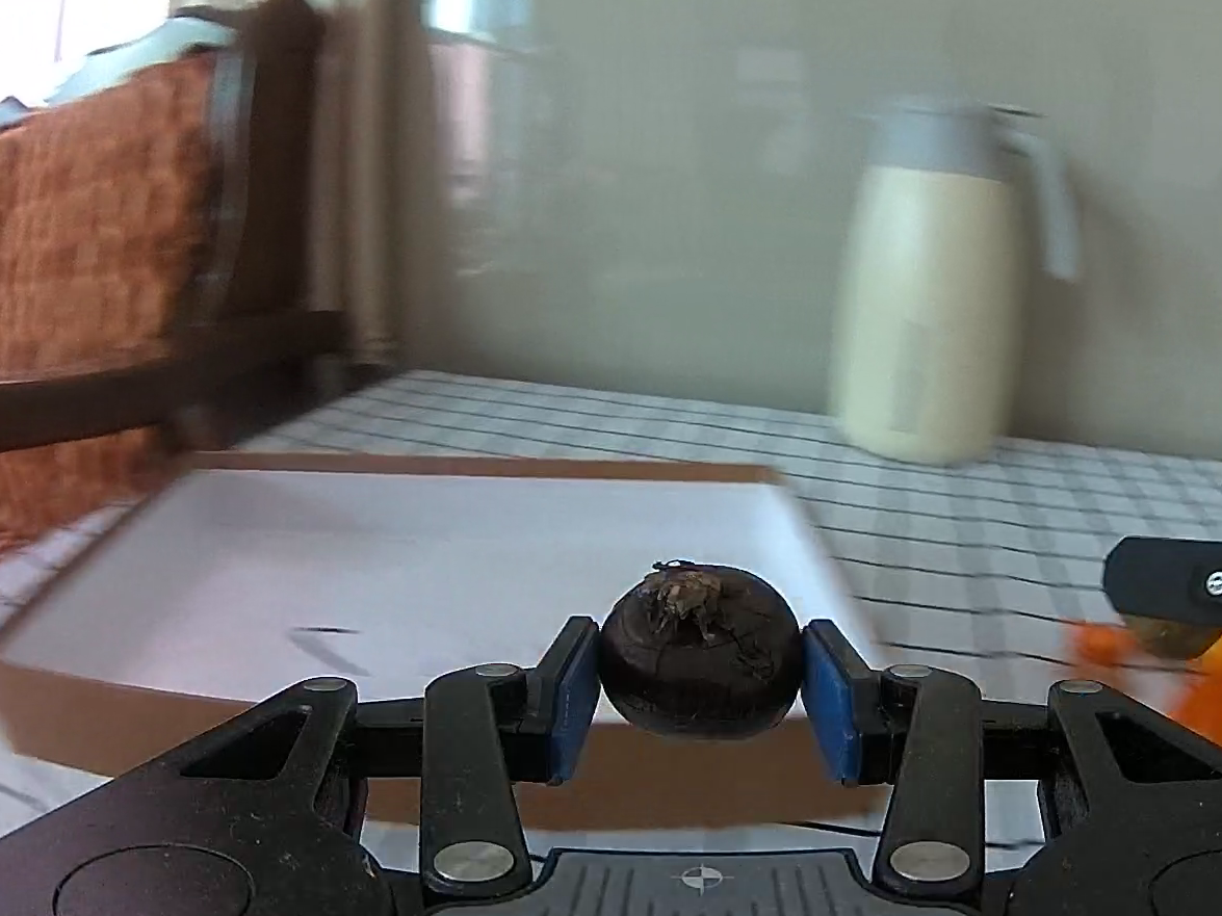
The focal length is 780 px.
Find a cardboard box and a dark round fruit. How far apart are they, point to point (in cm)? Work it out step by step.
Cardboard box: pixel (261, 574), depth ≈ 34.0 cm
Dark round fruit: pixel (700, 649), depth ≈ 13.2 cm
Gap in the image plane ≈ 22.1 cm
Depth gap = 34.0 - 13.2 = 20.8 cm
Total distance = √(gap in the image plane² + depth gap²) = √(22.1² + 20.8²) = 30.3 cm
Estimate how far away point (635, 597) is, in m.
0.141
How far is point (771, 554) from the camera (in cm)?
38.1
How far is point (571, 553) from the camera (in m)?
0.390
